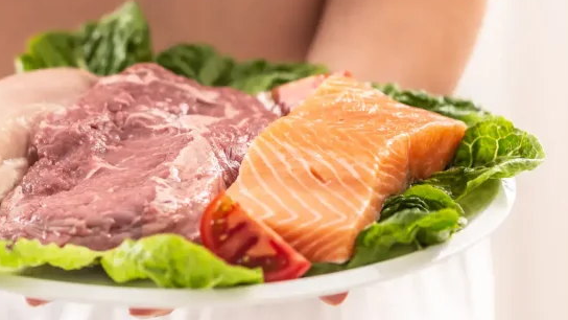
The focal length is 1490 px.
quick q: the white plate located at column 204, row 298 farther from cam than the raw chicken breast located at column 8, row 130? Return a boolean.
false

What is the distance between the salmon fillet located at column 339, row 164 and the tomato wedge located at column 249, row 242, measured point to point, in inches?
2.8 inches

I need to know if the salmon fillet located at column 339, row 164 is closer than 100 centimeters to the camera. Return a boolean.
true

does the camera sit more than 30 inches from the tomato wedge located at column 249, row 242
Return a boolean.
false

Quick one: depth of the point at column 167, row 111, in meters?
0.698 meters from the camera.

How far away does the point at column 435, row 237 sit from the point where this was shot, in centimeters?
Close to 58.5 centimeters.

